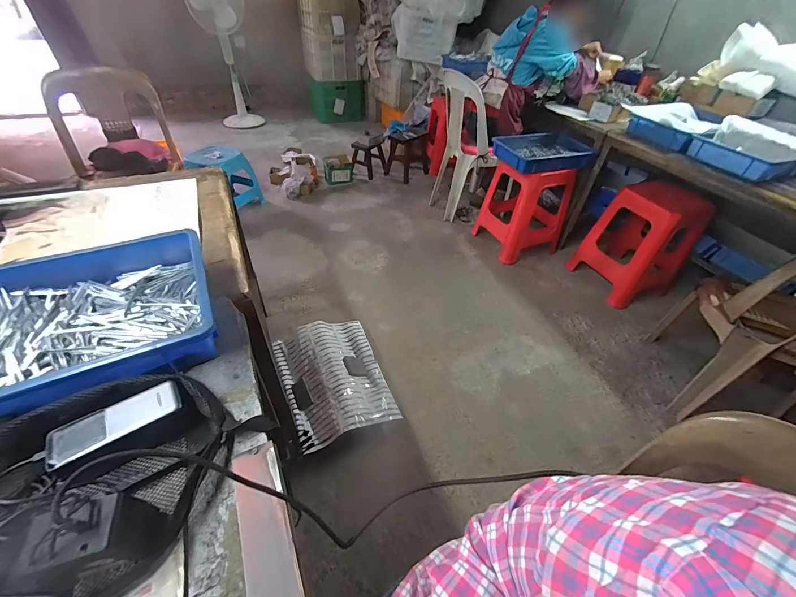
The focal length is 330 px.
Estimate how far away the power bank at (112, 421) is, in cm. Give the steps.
Edge pixels: (43, 455), (177, 391)
Actual size ≈ 17.7 cm
Size in pixels = sqrt((177 - 43)^2 + (455 - 391)^2) = 148 px
Depth = focal length * actual size / size in pixels = 330 * 17.7 / 148 = 39.5 cm
